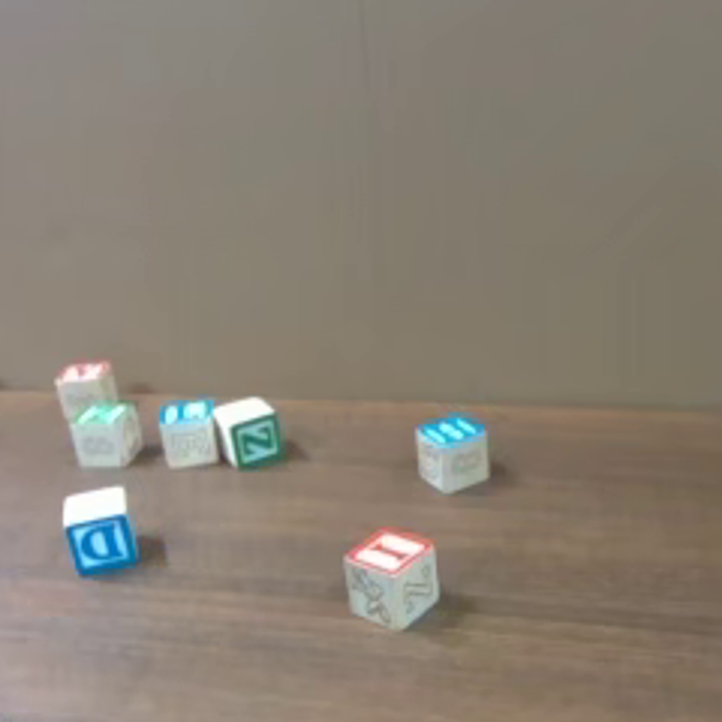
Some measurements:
The spot occupied by the pale cube @ (392, 561) is where the blue-faced cube @ (97, 521) needs to end up; what move in the camera's left/right, up/down and forward/back directions gets it there? In cm, please.
right 15.1 centimetres, down 1.2 centimetres, back 5.1 centimetres
The pale cube @ (392, 561) wider than 6 centimetres? Write 1 for yes and 0 for no.
0
